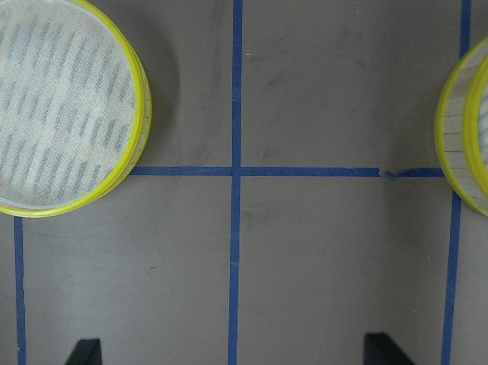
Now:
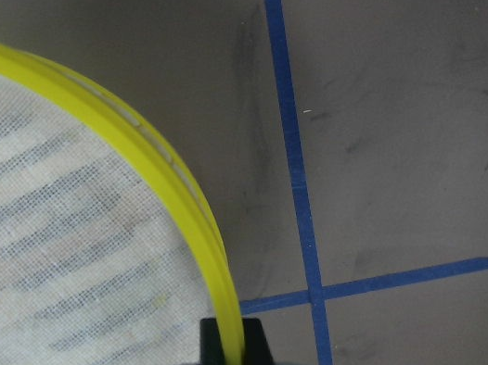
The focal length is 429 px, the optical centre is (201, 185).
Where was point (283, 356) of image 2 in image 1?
[209, 208]
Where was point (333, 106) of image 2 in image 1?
[264, 54]
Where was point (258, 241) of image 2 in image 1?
[206, 129]
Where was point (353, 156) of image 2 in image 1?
[271, 87]
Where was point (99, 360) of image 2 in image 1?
[101, 117]
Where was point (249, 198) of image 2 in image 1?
[205, 101]
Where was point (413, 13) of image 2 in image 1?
[319, 8]
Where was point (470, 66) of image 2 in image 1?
[350, 45]
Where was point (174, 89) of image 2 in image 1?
[173, 27]
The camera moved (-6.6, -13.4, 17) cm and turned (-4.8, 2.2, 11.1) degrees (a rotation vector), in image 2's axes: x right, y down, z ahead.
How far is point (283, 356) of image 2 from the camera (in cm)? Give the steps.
Same point in image 1: (209, 208)
Lens distortion: small
With the camera's turn undone = (209, 208) rotated by (4.8, -2.2, -11.1) degrees = (193, 172)
Disparity in y = 172 − 356 = -184 px
Pixels from centre = 172 − 185 = -13 px
Depth = (focal length × move down − pixels from centre × move ahead) ÷ disparity = (429 × (-13.4) − (-13) × 17) ÷ (-184) = (-5748.6 − (-221)) ÷ (-184) = -5527.6 ÷ (-184) = 30.0 cm
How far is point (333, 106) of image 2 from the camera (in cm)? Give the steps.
Same point in image 1: (264, 54)
Lens distortion: small
With the camera's turn undone = (264, 54) rotated by (4.8, -2.2, -11.1) degrees = (218, 6)
Disparity in x = 218 − 333 = -115 px
Pixels from centre = 218 − 201 = 17 px
Depth = (focal length × move right − pixels from centre × move ahead) ÷ disparity = (429 × (-6.6) − 17 × 17) ÷ (-115) = (-2831.4 − 289) ÷ (-115) = -3120.4 ÷ (-115) = 27.1 cm
